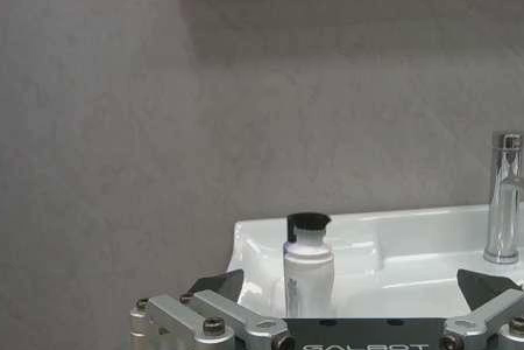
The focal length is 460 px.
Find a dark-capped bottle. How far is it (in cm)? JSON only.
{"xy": [306, 268], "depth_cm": 36.4}
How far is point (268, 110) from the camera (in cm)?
70.7
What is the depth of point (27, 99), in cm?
68.2
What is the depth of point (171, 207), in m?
0.717
